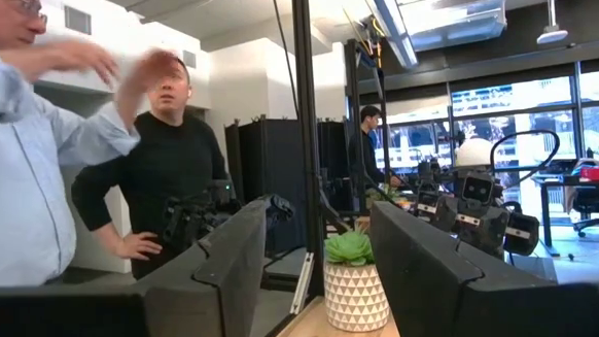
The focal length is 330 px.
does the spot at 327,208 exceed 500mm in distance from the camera yes
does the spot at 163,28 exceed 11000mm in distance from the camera no
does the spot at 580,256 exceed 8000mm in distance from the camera no
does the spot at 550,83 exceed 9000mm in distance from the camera no
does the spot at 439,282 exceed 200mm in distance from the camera no
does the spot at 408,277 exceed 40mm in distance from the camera yes
